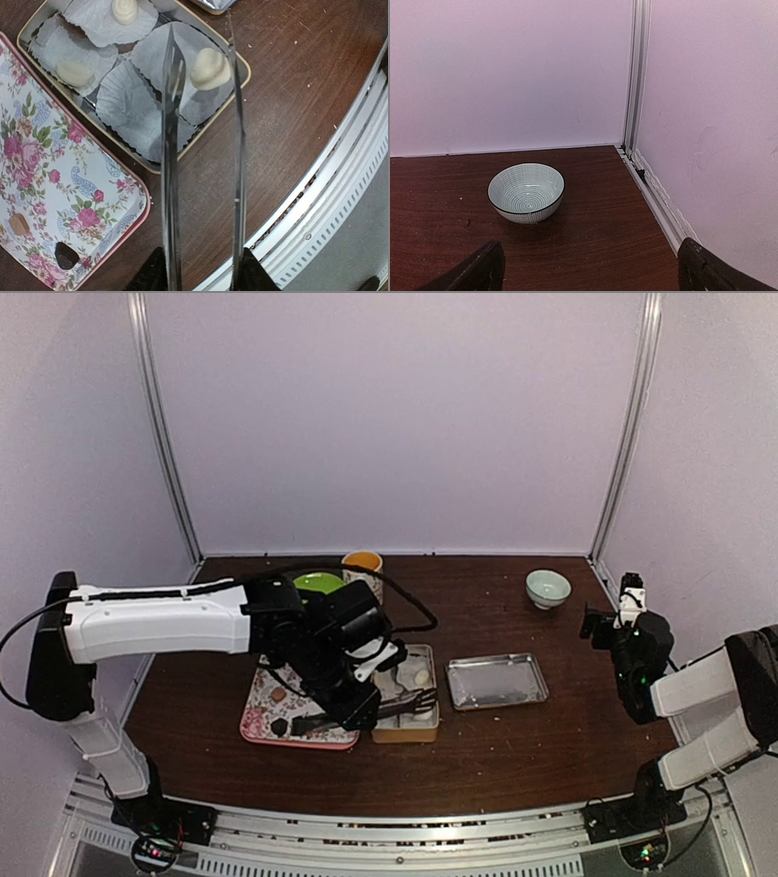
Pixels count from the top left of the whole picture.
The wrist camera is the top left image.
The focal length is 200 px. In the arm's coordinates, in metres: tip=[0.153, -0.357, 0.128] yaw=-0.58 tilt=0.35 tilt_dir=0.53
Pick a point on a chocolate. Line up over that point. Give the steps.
Chocolate: pixel (65, 255)
Spot straight below the gripper: (183, 190)
Gap right in the picture ≈ -0.142 m
Gap up in the picture ≈ -0.077 m
Picture right, in the arm's axes = (cos(yaw), sin(yaw)) = (cos(-0.58), sin(-0.58)) = (0.836, -0.548)
Picture up, in the arm's axes = (-sin(yaw), cos(yaw)) = (0.548, 0.836)
Move = gap right × picture right + gap up × picture up = -0.142 × (0.836, -0.548) + (-0.077) × (0.548, 0.836) = (-0.161, 0.013) m
Goal = tip + move = (0.153, -0.357) + (-0.161, 0.013) = (-0.008, -0.344) m
Length of the move = √((-0.161)² + 0.013²) = 0.162 m
Lined up before the move (within 0.02 m)? 0.162 ≥ 0.02, so no
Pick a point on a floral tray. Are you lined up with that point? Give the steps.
Floral tray: pixel (91, 182)
Spot straight below the gripper: (183, 190)
Gap right in the picture ≈ -0.095 m
Gap up in the picture ≈ 0.012 m
Picture right, in the arm's axes = (cos(yaw), sin(yaw)) = (cos(-0.58), sin(-0.58)) = (0.836, -0.548)
Picture up, in the arm's axes = (-sin(yaw), cos(yaw)) = (0.548, 0.836)
Move = gap right × picture right + gap up × picture up = -0.095 × (0.836, -0.548) + 0.012 × (0.548, 0.836) = (-0.073, 0.062) m
Goal = tip + move = (0.153, -0.357) + (-0.073, 0.062) = (0.080, -0.295) m
Length of the move = √((-0.073)² + 0.062²) = 0.096 m
Lined up (within 0.02 m)? 0.096 ≥ 0.02, so no
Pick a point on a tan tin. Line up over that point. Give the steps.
Tan tin: pixel (246, 67)
Spot straight below the gripper: (183, 190)
Gap right in the picture ≈ 0.046 m
Gap up in the picture ≈ 0.114 m
Picture right, in the arm's axes = (cos(yaw), sin(yaw)) = (cos(-0.58), sin(-0.58)) = (0.836, -0.548)
Picture up, in the arm's axes = (-sin(yaw), cos(yaw)) = (0.548, 0.836)
Move = gap right × picture right + gap up × picture up = 0.046 × (0.836, -0.548) + 0.114 × (0.548, 0.836) = (0.101, 0.070) m
Goal = tip + move = (0.153, -0.357) + (0.101, 0.070) = (0.254, -0.287) m
Length of the move = √(0.101² + 0.070²) = 0.123 m
Lined up before the move (within 0.02 m)? 0.123 ≥ 0.02, so no
